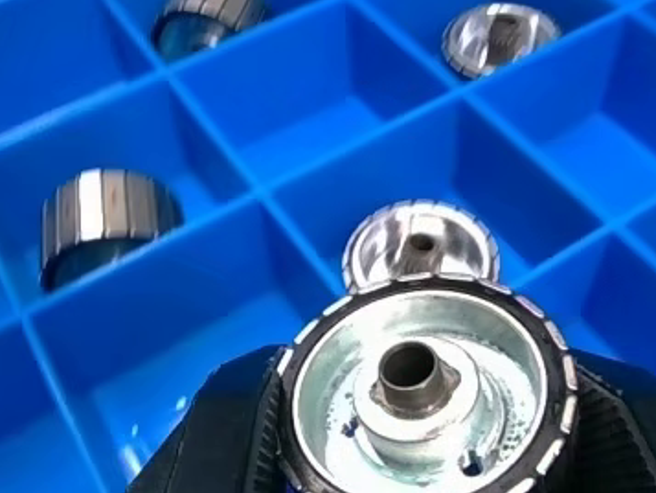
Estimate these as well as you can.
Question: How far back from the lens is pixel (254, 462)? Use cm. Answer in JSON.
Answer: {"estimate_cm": 7.1}

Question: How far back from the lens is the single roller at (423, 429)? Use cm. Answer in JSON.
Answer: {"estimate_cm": 7.9}

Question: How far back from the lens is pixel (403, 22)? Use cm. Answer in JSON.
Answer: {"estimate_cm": 23.2}

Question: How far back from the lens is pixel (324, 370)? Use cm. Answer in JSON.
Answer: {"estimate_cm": 9.1}

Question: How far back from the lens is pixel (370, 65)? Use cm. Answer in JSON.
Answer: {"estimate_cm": 22.7}

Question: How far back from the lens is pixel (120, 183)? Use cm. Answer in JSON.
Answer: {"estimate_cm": 18.6}

